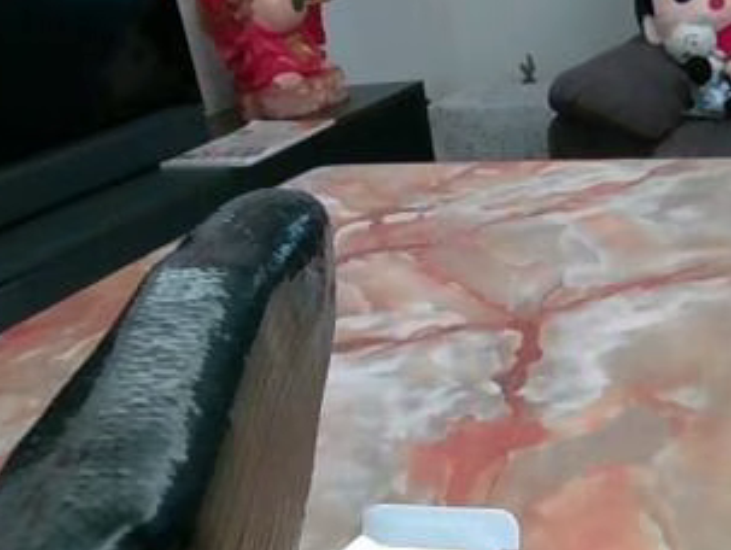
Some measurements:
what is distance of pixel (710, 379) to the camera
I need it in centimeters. 40.1cm
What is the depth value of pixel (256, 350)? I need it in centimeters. 6.8cm
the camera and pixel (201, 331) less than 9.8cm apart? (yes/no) Yes
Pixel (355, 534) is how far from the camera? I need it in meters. 0.349m
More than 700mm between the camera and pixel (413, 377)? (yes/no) No
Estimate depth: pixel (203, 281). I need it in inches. 2.9in
